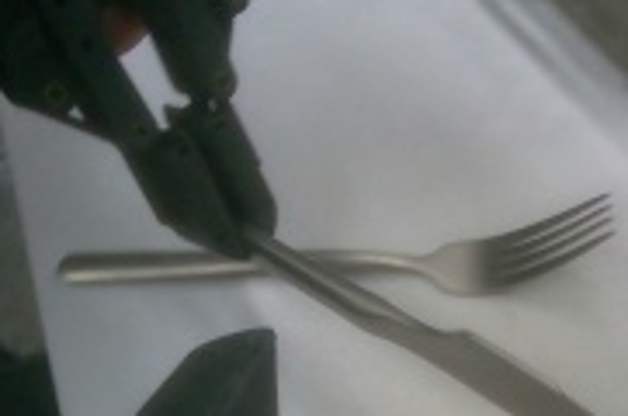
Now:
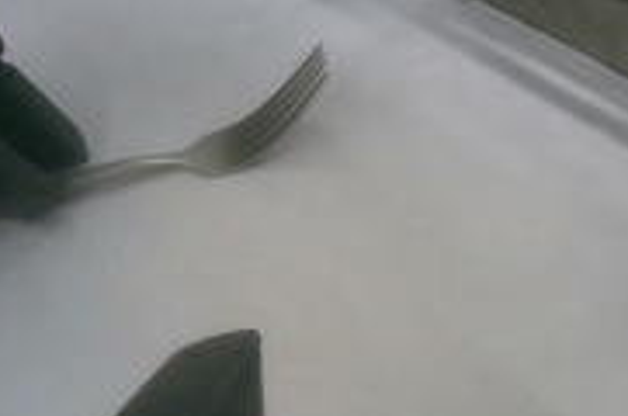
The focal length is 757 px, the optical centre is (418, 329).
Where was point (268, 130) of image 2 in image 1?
[526, 262]
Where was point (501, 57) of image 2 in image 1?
out of view
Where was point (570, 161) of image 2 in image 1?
out of view
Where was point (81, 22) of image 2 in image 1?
[339, 68]
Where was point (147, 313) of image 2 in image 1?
out of view
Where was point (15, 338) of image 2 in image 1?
out of view
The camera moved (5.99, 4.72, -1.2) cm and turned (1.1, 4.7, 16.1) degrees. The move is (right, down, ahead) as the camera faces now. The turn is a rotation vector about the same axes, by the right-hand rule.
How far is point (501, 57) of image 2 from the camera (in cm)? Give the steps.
Same point in image 1: out of view, so can't triangulate
Depth ≈ 27.6 cm
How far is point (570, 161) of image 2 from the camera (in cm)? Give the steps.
Same point in image 1: out of view, so can't triangulate
Depth ≈ 24.3 cm
